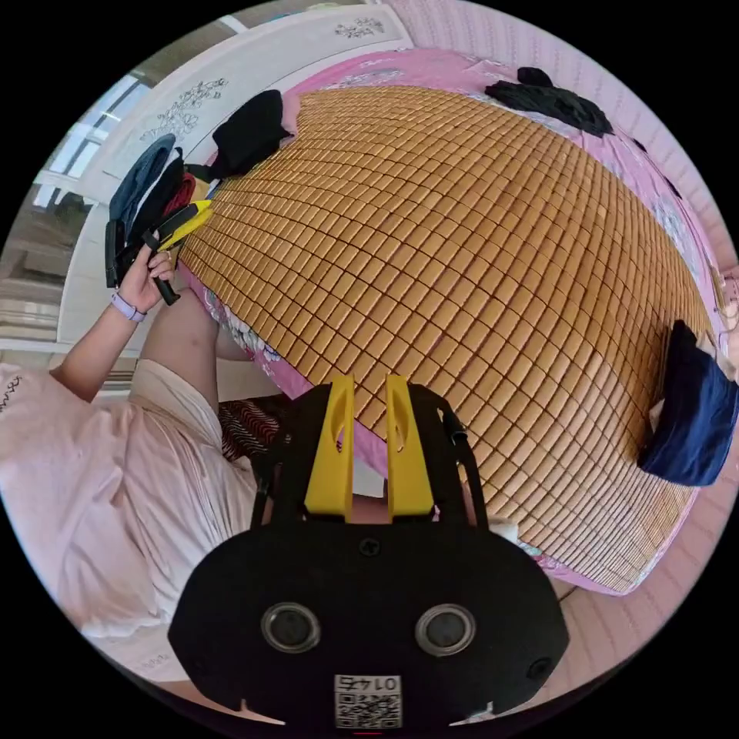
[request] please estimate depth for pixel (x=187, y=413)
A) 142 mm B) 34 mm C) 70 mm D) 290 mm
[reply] D) 290 mm
